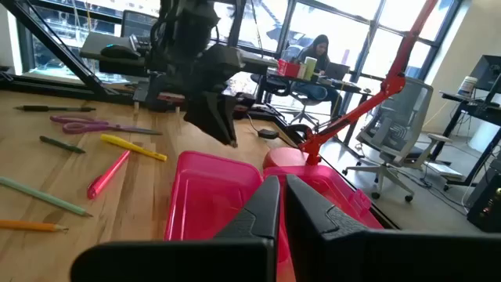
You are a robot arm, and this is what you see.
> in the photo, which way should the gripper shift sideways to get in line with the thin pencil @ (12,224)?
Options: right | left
left
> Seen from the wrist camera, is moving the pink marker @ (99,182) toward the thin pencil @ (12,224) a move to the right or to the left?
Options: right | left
left
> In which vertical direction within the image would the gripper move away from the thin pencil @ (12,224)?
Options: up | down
up
